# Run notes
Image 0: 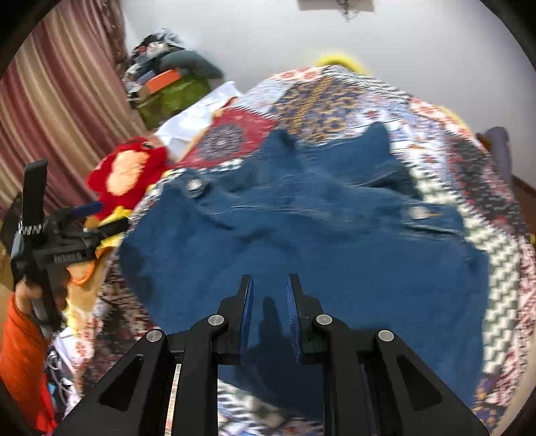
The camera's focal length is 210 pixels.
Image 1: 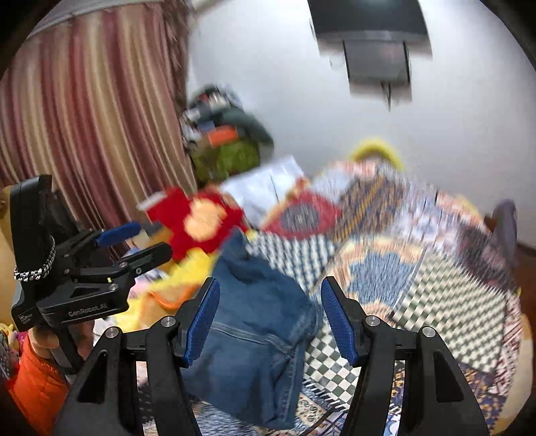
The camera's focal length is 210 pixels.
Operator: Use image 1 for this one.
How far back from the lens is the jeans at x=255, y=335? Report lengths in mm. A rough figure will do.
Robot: 274 millimetres
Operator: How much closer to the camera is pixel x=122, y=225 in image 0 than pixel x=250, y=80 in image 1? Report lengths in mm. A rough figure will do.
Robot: 1223 millimetres
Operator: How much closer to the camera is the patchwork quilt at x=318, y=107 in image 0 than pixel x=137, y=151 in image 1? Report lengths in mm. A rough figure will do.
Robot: 976 millimetres
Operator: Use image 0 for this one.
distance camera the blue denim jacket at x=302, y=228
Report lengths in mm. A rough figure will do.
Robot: 192 millimetres
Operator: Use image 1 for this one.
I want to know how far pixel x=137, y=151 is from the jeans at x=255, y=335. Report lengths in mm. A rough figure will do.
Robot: 1702 millimetres
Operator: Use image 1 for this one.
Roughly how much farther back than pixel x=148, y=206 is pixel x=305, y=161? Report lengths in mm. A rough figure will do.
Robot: 619 millimetres
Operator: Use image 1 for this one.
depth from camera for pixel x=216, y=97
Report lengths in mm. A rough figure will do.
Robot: 1414 millimetres
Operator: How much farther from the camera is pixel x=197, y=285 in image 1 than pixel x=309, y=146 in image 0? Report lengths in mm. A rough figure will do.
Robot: 147 millimetres
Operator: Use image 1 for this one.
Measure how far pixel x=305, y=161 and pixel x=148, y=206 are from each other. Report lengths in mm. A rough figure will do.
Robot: 1232 millimetres
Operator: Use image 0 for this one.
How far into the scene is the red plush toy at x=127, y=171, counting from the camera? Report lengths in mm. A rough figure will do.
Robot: 460 millimetres
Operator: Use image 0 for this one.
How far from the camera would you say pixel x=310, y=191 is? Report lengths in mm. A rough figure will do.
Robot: 196 millimetres
